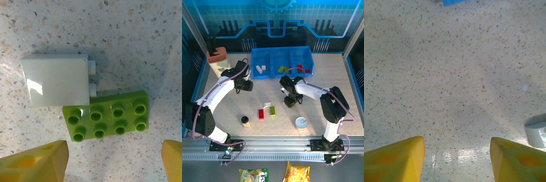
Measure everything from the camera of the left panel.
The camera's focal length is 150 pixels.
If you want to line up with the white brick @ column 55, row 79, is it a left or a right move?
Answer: left
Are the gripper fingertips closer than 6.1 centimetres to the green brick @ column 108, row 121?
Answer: yes
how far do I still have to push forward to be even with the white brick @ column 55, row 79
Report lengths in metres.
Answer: 0.016 metres
